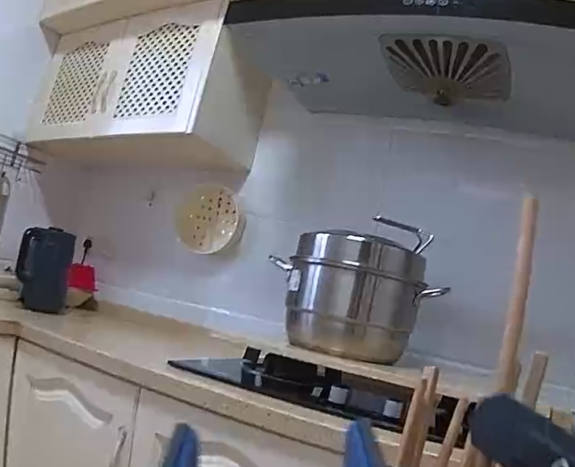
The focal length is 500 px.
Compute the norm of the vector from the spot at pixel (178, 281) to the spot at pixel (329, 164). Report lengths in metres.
0.602 m.

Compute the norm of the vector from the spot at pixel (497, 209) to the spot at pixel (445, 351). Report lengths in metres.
0.392 m.

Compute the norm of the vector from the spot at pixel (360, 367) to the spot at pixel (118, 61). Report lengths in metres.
1.205 m.

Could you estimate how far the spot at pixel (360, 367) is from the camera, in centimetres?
83.6 cm.

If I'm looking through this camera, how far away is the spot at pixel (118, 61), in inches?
57.6 in.

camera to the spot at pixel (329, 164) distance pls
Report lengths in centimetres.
143.9 cm.

